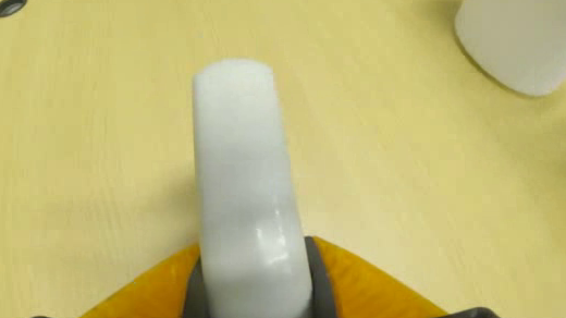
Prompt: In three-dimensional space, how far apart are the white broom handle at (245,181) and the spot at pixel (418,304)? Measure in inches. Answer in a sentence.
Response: The distance separating the white broom handle at (245,181) and the spot at pixel (418,304) is roughly 3.2in.

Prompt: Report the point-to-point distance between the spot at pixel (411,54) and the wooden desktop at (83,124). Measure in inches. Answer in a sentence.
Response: The vector from the spot at pixel (411,54) to the wooden desktop at (83,124) has a length of 14.9in.

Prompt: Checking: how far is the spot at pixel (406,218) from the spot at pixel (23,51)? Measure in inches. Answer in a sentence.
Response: A string stretched from the spot at pixel (406,218) to the spot at pixel (23,51) would measure 17.9in.

